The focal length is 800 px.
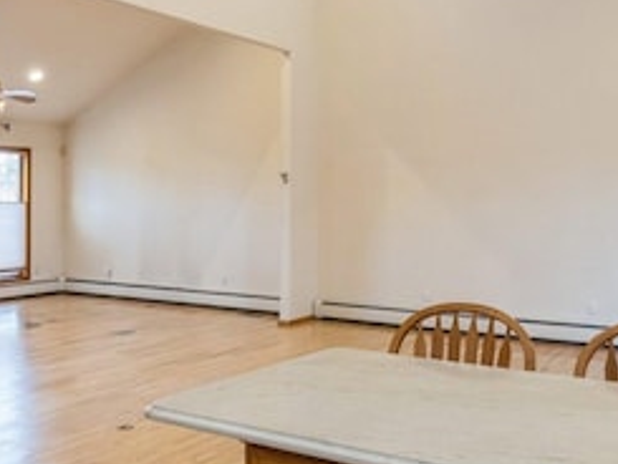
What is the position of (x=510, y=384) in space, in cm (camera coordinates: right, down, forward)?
(51, 38, 210)

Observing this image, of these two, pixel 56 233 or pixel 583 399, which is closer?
pixel 583 399

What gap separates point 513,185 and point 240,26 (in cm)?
307

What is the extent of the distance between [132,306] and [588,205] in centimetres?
555

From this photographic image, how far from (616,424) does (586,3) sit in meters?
6.66

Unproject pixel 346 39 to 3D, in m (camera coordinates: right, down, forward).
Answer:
(0.40, -2.14, 8.84)

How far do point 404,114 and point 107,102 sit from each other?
4325mm

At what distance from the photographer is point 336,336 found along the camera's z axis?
8.10 meters

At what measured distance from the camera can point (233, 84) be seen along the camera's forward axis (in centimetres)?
971

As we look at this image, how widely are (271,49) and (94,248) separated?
13.5 feet

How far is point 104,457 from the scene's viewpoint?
13.9 feet

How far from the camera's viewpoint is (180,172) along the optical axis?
10171 mm

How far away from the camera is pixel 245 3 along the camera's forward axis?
7677 mm

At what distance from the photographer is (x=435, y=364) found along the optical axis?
2334 millimetres

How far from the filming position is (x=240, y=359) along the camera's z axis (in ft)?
22.7

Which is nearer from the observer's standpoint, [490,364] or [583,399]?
[583,399]

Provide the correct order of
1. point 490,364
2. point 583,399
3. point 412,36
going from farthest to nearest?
point 412,36 > point 490,364 > point 583,399

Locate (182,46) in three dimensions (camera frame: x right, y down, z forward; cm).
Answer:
(-162, -236, 1003)

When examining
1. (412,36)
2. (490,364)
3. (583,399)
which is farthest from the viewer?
(412,36)

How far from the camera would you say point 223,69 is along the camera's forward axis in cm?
976

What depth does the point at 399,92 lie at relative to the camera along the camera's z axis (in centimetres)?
859

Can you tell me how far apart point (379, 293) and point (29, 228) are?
16.6ft

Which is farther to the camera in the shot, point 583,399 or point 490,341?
point 490,341
